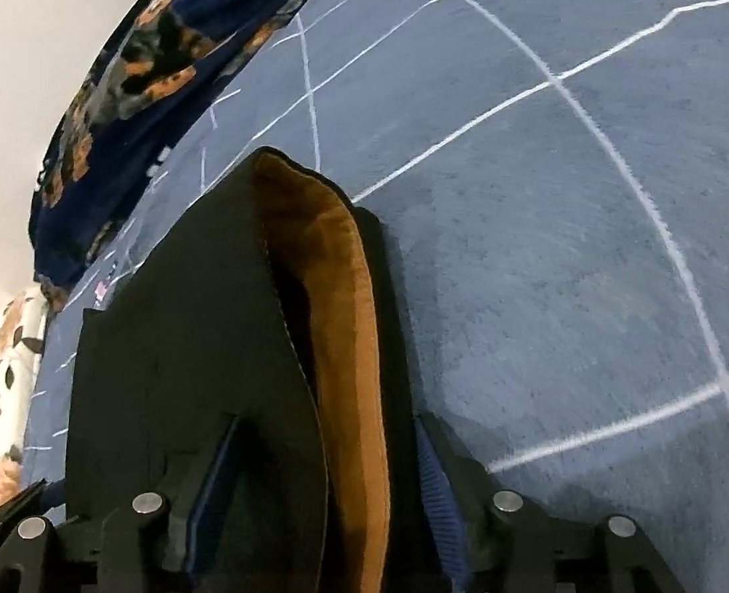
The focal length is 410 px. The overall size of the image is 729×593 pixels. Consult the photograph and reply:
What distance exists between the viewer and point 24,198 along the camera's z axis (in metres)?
0.61

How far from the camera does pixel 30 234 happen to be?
2.091ft

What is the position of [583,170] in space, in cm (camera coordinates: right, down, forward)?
(7.4, -4.2, 11.8)

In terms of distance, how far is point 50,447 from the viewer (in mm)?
401

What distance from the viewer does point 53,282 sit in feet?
1.88

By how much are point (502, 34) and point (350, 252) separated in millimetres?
136

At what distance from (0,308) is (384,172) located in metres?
1.26

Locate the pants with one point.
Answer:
[193, 332]

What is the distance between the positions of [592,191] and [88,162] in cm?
55.1

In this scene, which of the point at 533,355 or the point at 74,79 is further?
the point at 74,79

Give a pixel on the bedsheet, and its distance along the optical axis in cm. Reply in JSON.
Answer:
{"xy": [625, 199], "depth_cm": 10.6}

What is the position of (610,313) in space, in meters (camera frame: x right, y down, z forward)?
(0.069, 0.004, 0.099)

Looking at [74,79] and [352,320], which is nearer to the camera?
[352,320]

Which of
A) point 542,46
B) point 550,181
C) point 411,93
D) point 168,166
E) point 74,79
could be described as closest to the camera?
point 550,181

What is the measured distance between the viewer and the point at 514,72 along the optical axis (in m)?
0.15

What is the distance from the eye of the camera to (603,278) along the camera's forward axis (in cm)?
10.4

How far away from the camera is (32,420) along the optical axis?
53.8 centimetres

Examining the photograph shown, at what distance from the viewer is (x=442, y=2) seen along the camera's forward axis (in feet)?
0.68

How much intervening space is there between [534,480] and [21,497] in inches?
14.64
